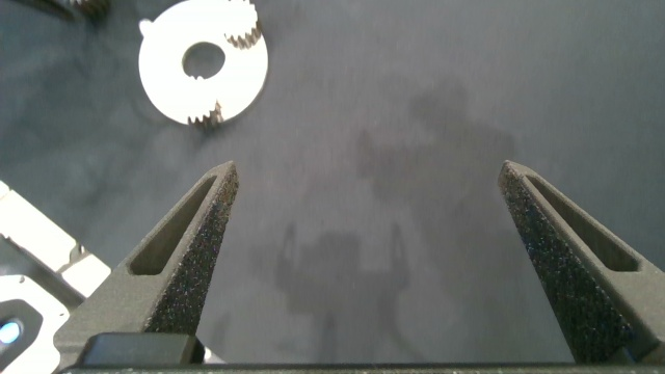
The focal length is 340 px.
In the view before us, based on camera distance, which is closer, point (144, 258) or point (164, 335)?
point (164, 335)

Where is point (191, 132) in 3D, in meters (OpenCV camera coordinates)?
(-0.157, -0.059, 0.362)

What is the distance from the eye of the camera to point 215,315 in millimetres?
340

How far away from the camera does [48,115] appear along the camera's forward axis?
36.7 cm

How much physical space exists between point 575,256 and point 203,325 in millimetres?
345

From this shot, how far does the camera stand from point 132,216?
1.156ft

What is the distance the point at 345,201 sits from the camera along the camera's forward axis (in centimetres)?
35.2

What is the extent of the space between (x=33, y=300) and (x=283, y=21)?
0.424 meters

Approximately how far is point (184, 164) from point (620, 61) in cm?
48.5

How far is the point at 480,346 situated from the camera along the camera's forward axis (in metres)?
0.334

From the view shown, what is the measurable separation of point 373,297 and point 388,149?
0.505 feet

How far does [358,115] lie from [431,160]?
0.090 m

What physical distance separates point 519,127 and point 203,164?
0.339m

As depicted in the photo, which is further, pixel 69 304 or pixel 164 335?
pixel 69 304

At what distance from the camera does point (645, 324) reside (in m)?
0.064

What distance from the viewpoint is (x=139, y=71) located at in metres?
0.371

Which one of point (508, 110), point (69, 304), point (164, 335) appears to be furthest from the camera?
point (69, 304)

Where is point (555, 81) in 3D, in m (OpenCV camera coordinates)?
(0.237, -0.115, 0.363)

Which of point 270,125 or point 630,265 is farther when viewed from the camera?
point 270,125

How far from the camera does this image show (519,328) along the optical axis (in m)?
0.336

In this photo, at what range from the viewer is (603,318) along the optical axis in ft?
0.240

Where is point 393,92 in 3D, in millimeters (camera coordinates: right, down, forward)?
(61, -102, 364)

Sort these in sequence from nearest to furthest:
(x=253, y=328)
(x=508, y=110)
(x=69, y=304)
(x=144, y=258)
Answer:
(x=144, y=258) < (x=253, y=328) < (x=508, y=110) < (x=69, y=304)
